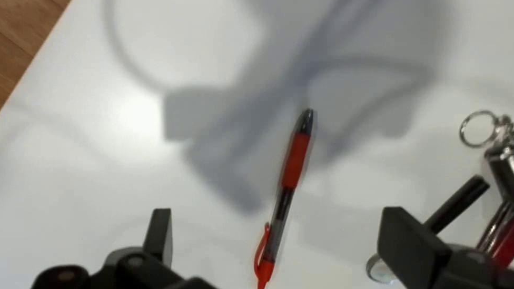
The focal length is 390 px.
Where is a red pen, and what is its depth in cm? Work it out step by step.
Position in the image: (285, 200)
Endpoints: (257, 287), (311, 109)
Span in the image = sqrt((311 - 257)^2 + (287 - 109)^2) = 186 px
Actual span ≈ 15.3 cm
Depth = focal length * actual span / span in the image = 390 * 15.3 / 186 = 32.1 cm
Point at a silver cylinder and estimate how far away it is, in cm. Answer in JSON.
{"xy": [508, 173], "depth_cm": 29.1}
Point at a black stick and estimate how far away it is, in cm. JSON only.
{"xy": [459, 200], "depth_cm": 30.3}
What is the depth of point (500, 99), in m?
0.283
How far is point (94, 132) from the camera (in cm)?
28.2
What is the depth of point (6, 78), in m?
1.016
